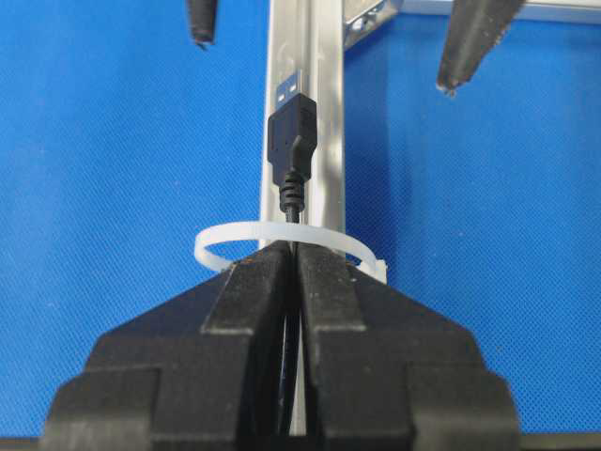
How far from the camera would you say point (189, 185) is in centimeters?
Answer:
around 23.7 cm
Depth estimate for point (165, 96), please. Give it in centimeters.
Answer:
around 25.3 cm
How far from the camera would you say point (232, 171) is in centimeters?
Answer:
around 23.9 cm
